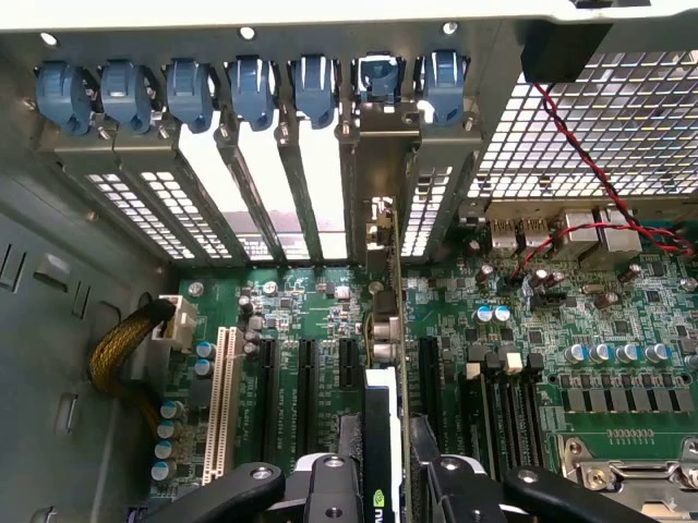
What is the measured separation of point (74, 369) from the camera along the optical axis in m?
0.165

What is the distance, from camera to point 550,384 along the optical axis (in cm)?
21.6

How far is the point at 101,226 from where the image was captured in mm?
182

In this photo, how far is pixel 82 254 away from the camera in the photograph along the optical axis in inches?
6.70

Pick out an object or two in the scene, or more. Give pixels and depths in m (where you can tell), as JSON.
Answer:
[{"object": "red-black wire", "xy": [600, 177]}, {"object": "blue latch", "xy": [380, 77], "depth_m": 0.134}, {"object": "gpu", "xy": [383, 360]}]

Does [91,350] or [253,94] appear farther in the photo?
[91,350]

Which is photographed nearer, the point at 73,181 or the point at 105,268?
the point at 73,181

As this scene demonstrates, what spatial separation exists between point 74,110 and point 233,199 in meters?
0.063

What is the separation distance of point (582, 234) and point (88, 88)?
8.77 inches

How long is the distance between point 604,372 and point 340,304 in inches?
5.51

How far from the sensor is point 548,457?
0.665 ft

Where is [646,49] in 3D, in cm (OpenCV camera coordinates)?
(8.2, -6.0, 11.6)

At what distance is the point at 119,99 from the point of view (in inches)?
5.24

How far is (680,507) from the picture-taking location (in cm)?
19.0

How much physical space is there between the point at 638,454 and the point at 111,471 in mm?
242

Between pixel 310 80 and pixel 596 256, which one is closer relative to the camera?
pixel 310 80

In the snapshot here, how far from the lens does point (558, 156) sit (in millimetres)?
182

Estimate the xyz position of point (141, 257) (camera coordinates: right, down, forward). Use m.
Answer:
(-0.104, -0.004, 0.215)
